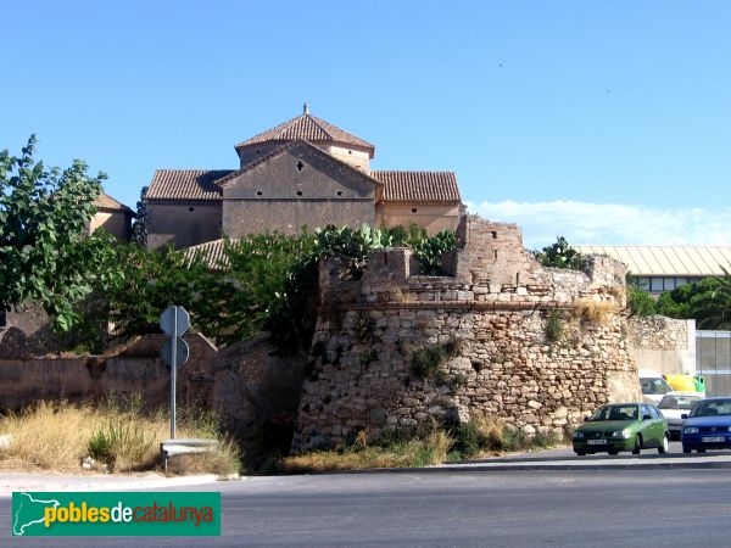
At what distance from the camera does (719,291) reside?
57.7 meters

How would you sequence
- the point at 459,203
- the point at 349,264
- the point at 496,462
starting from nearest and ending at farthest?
1. the point at 496,462
2. the point at 349,264
3. the point at 459,203

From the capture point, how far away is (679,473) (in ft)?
56.4

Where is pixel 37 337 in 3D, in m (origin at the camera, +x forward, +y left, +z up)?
(37.72, 11.29, -2.20)

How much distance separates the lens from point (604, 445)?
70.3ft

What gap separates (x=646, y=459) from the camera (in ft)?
65.7

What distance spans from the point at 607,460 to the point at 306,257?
417 inches

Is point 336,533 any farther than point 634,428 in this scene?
No

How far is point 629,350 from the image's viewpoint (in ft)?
87.5

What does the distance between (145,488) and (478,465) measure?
7003 mm

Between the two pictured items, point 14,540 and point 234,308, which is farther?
point 234,308

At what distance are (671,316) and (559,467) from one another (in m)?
53.9

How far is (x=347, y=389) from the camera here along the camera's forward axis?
2442cm

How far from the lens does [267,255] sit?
37.8m

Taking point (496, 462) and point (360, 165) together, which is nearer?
point (496, 462)

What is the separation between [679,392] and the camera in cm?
2920

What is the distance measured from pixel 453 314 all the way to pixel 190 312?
40.0 feet

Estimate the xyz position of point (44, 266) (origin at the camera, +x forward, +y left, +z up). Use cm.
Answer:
(2345, 686, 17)

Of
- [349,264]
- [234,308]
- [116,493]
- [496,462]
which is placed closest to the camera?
[116,493]

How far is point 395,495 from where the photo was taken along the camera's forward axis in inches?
579

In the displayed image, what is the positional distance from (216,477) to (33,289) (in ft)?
27.3

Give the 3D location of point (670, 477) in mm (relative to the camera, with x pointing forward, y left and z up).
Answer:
(16344, -4546, -3040)

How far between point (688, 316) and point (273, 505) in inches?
2096
